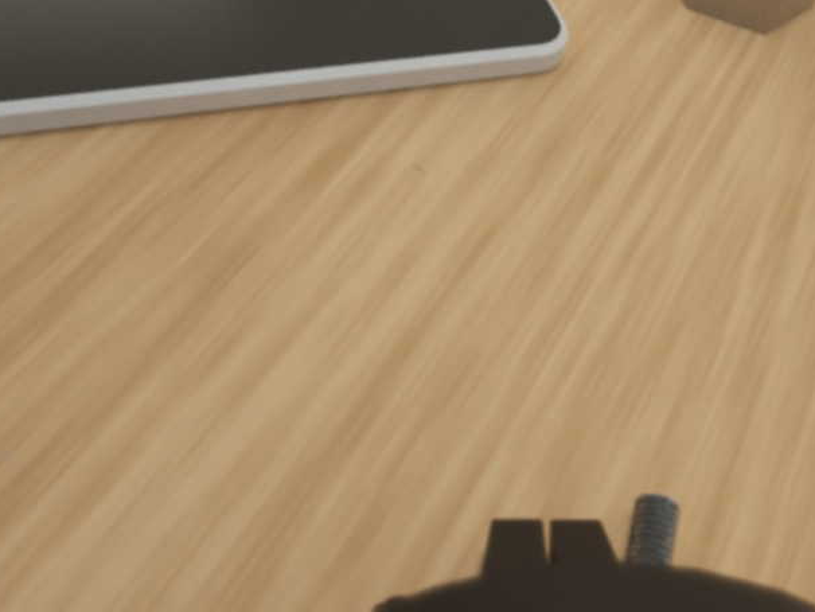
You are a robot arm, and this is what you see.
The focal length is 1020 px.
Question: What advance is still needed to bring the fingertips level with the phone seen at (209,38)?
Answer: Around 7.9 centimeters forward.

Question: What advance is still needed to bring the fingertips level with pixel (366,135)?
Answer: Around 7.7 centimeters forward.

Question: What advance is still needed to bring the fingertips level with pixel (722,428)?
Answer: Around 3.4 centimeters forward.

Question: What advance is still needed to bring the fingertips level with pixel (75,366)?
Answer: Around 2.1 centimeters forward.

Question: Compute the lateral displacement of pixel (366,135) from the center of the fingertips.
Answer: Roughly 3.6 centimeters to the left.

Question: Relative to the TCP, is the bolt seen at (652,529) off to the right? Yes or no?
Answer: Yes.

